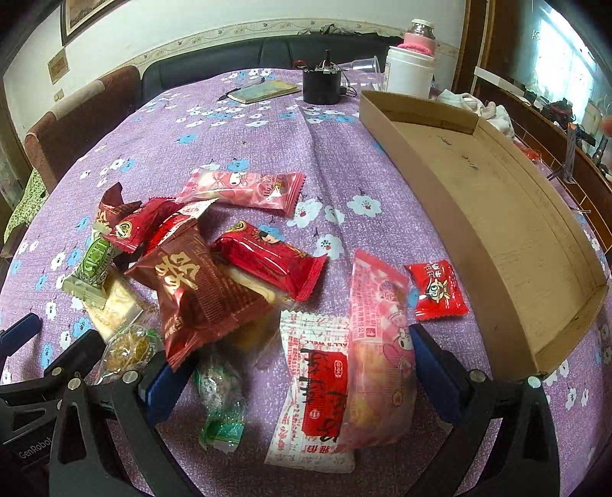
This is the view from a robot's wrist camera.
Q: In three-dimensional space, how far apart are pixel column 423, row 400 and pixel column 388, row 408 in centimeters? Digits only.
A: 2.9
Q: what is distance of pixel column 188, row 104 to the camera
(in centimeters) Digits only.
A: 34.0
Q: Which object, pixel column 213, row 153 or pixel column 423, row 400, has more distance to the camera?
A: pixel column 213, row 153
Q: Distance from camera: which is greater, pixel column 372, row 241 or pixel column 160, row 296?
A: pixel column 372, row 241
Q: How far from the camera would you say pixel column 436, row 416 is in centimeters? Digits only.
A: 8.2
